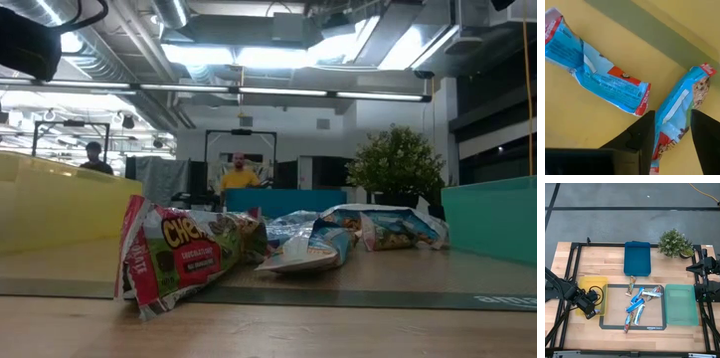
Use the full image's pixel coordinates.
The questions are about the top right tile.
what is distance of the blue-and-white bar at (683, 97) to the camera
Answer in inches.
5.8 in or so.
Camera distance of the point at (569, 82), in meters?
It's 0.169 m away.
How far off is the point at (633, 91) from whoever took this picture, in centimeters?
Maybe 14.7 cm.
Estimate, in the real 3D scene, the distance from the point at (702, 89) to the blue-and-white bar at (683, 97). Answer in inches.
About 0.8 in, straight-line.
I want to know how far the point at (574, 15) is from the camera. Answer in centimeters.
Around 15.9 cm.
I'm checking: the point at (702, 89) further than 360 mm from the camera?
no
